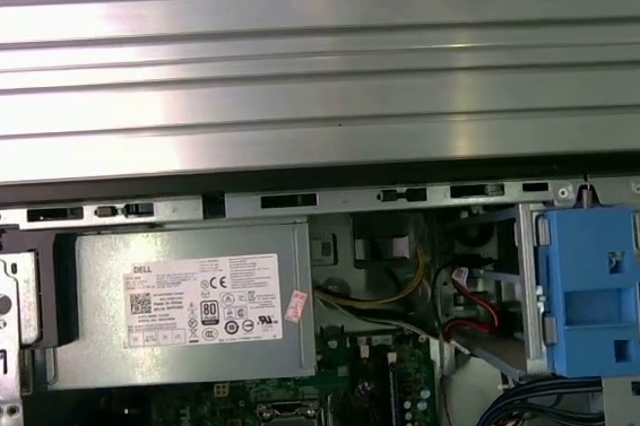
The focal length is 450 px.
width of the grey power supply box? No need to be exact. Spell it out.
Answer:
Seventy-six millimetres.
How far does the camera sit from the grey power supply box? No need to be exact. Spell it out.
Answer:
Two hundred twenty-two millimetres.
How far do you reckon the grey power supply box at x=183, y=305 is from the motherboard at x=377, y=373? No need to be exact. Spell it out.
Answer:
One hundred ninety-one millimetres.
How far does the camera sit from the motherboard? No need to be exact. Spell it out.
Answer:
Three hundred fifty-eight millimetres.
